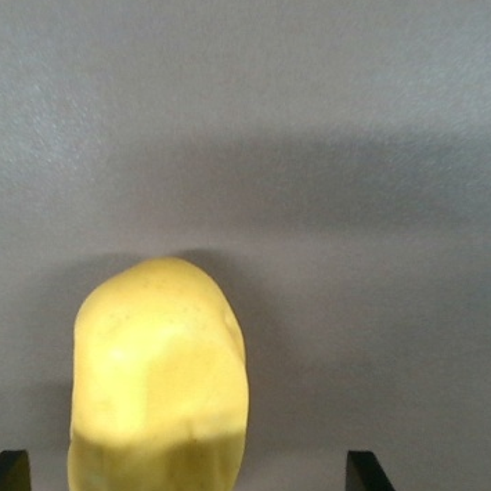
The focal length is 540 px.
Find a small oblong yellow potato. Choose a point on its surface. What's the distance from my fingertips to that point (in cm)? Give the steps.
Where the fingertips would meet: at (189, 486), depth ≈ 16.4 cm
Small oblong yellow potato: at (161, 389), depth ≈ 14.1 cm
Ahead = object depth - fingertip depth = 14.1 - 16.4 = -2.3 cm
Right of the fingertips ≈ -0.6 cm
Down from the fingertips ≈ -3.4 cm
Straight-line distance = sqrt(ahead^2 + right^2 + down^2) = sqrt((-2.3)^2 + (-0.6)^2 + (-3.4)^2) = 4.1 cm
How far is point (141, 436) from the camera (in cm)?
14.2
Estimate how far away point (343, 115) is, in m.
0.170
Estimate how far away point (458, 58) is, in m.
0.168
